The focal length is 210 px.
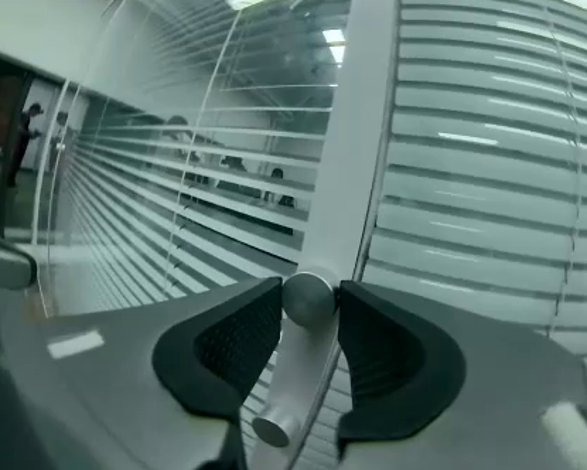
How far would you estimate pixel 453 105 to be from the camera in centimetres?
10.3

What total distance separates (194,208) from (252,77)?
151mm

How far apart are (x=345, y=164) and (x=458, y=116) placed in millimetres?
91

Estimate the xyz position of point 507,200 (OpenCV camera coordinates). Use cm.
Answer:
(13.5, -1.4, 9.7)

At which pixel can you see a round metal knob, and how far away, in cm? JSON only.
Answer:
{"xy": [309, 299], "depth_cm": 11.1}

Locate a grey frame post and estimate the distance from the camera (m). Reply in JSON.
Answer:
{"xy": [350, 111], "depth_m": 0.102}

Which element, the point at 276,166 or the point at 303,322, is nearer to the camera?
the point at 303,322

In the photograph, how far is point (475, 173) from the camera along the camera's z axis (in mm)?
104

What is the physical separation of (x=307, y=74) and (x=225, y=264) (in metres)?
0.189

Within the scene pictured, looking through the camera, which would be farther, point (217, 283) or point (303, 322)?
point (217, 283)

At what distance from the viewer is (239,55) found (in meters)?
0.184

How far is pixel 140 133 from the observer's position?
11.17 inches

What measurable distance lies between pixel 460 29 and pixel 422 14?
35 millimetres

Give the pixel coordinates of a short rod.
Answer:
[283,391]

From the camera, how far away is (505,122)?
3.48 inches

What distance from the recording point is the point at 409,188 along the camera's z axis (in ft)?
0.408

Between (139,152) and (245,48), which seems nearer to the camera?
(245,48)

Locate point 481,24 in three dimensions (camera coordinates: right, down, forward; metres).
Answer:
(0.149, -0.157, 0.076)

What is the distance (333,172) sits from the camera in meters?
0.111

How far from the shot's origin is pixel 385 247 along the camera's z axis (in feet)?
0.440
